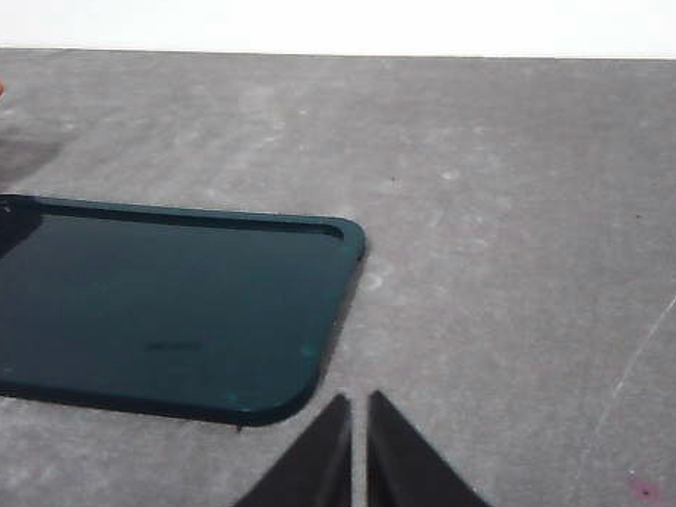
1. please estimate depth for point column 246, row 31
71.9 cm
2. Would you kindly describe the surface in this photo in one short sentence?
It is a flat, mottled grey surface with some scuffs and marks.
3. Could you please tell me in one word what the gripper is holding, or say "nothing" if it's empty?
Nothing
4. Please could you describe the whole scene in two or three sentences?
A dark teal tray with rounded corners lies on the left side of a worn grey surface, partly cut off by the edge of the photo. The dark tips of a gripper point in from the bottom, and a small part of a reddish-orange object shows at the upper left edge. The rest of the surface is mostly bare, with a pale scratch and a small pink mark on the right, and a plain white background beyond it.
